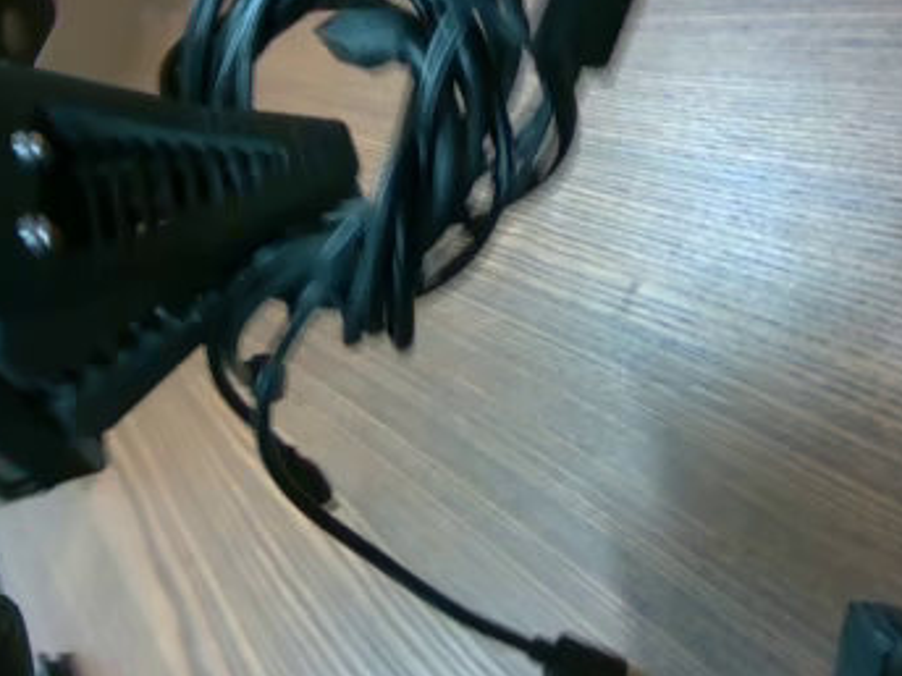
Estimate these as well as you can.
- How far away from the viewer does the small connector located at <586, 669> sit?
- Around 26 centimeters.
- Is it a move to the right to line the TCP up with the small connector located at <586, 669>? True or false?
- true
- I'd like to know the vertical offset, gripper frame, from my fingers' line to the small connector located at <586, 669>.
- Moving 13 centimeters down aligns it.
